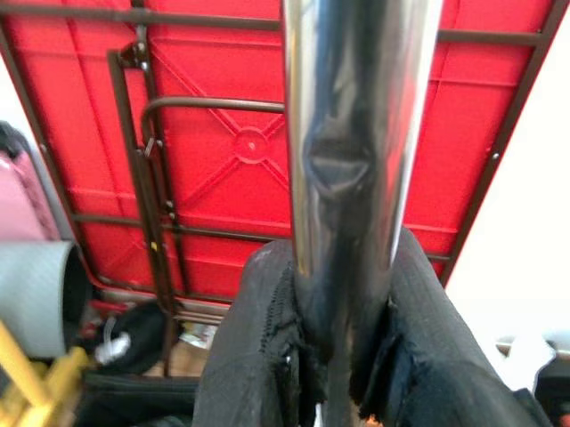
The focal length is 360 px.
Camera-to-point at (123,192) range?
30.6 inches
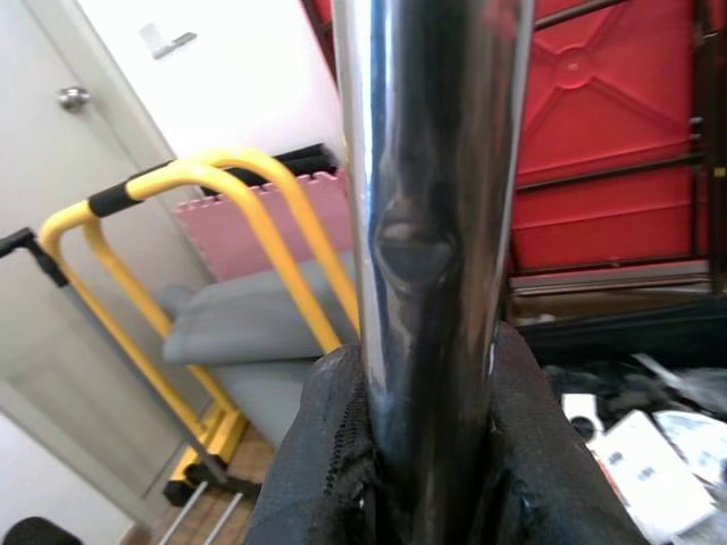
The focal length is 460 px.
Camera-to-point at (600,405) range?
30.0 inches
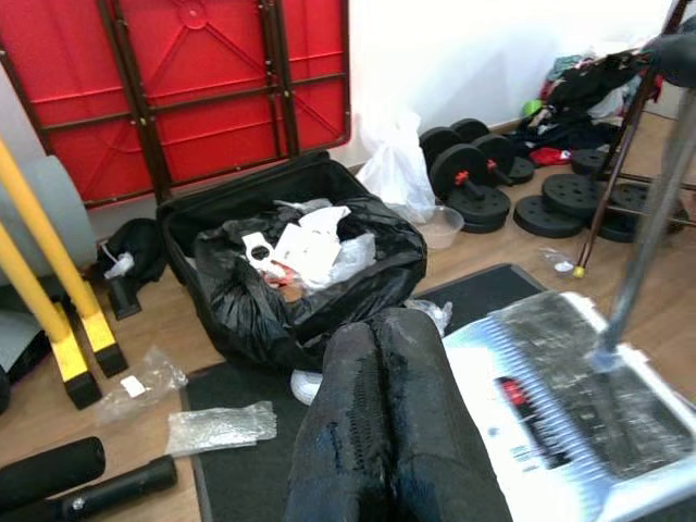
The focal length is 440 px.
Camera-to-point at (58,78) range?
39.9 inches
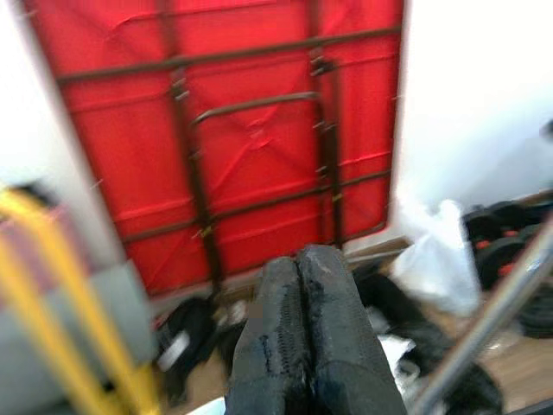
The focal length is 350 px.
Camera-to-point at (38,123) range?
32.2 inches
